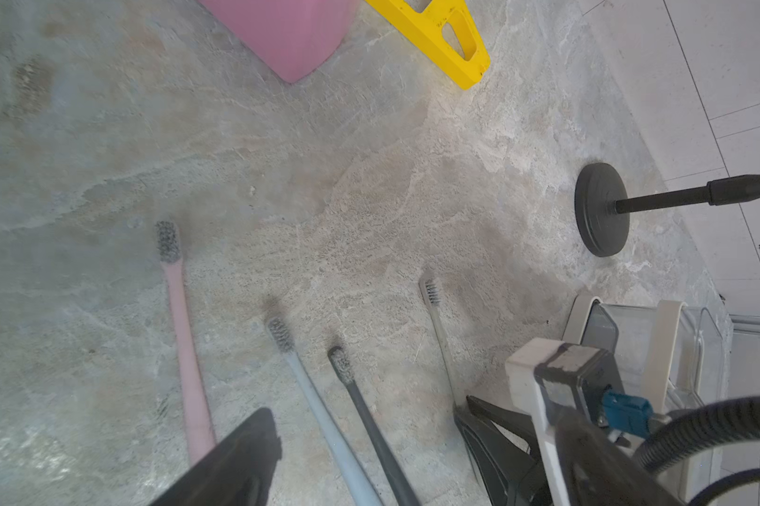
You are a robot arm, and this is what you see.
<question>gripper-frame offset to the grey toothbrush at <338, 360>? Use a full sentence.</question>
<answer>The fingertips will meet the grey toothbrush at <338, 360> after a gripper-frame move of 51 millimeters to the left, 68 millimeters down and 85 millimeters forward.</answer>
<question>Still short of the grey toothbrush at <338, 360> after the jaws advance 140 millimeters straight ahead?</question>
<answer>no</answer>
